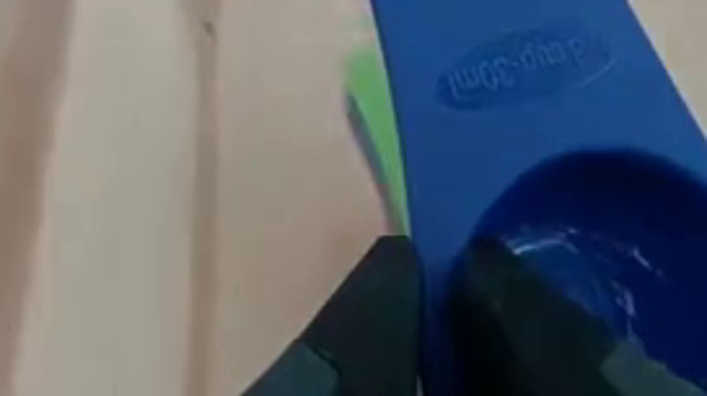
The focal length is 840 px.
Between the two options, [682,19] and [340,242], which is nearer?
[340,242]

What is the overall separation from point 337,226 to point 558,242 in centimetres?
10.9

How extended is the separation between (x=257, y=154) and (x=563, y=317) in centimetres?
15.8

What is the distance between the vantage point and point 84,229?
0.218m

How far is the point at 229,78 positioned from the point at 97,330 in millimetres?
81

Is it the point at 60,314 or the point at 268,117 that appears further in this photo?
the point at 268,117

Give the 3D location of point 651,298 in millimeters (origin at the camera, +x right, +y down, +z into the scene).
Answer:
(39, 13, 113)

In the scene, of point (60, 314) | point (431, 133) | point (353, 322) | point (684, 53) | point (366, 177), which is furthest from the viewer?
point (684, 53)

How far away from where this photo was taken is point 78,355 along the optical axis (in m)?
0.202

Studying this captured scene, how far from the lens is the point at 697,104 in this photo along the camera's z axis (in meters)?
0.242

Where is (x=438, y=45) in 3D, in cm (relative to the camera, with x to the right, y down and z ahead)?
(1.2, -2.1, 11.4)

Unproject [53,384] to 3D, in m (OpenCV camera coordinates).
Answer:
(-0.070, 0.043, 0.198)

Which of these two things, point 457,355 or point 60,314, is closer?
point 457,355

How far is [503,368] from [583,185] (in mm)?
44

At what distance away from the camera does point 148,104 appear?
9.40 inches

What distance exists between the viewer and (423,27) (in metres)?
0.115

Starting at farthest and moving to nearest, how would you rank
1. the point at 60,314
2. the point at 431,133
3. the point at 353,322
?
the point at 60,314, the point at 431,133, the point at 353,322

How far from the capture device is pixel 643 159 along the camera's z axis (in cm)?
10.8

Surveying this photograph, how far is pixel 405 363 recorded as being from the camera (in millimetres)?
73

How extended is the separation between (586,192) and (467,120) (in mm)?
19

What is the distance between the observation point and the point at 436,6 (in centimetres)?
11.7

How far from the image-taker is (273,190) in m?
0.225

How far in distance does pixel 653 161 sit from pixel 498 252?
0.026 metres
